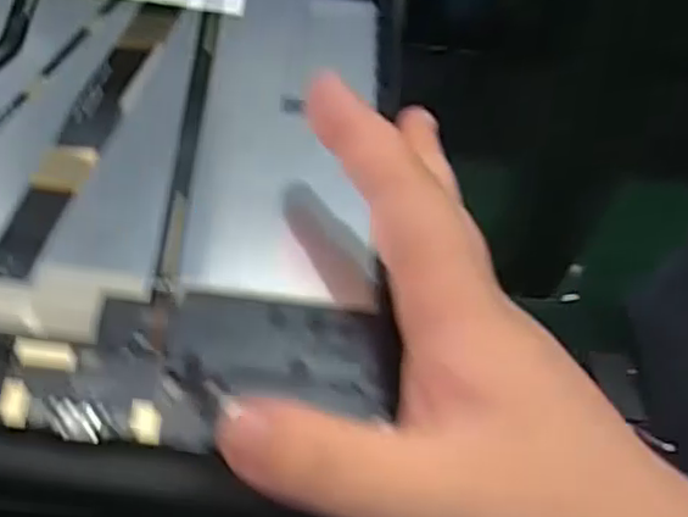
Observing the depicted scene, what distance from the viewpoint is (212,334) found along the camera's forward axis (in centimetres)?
18.1

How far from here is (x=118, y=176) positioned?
8.24 inches

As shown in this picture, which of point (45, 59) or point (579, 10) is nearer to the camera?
point (45, 59)

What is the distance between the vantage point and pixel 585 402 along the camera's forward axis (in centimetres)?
16.8

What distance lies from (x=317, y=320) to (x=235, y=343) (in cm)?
2.1

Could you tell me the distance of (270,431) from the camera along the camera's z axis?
0.154 m

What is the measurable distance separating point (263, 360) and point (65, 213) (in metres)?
0.070

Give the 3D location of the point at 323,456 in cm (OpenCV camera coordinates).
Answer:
(-0.5, 4.1, 15.1)

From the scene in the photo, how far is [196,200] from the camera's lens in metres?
0.211

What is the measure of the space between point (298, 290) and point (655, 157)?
134.0 centimetres

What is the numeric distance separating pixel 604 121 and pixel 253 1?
125.4cm

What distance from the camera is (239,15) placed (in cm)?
26.3

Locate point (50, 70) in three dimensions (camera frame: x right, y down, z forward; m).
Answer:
(-0.092, -0.058, 0.230)

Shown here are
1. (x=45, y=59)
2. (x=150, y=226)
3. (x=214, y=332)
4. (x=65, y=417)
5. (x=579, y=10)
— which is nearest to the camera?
(x=65, y=417)

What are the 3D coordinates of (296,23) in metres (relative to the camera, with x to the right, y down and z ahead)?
(-0.019, -0.077, 0.265)

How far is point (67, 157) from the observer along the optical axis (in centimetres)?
20.9

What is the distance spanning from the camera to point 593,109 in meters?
1.436

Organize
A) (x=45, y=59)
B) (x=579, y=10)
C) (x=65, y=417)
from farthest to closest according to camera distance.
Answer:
(x=579, y=10)
(x=45, y=59)
(x=65, y=417)

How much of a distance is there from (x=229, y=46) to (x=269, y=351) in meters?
0.117

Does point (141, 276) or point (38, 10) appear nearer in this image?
point (141, 276)

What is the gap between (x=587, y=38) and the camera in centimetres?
141.9

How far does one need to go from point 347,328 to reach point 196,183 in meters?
0.064

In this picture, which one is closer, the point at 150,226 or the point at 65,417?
the point at 65,417
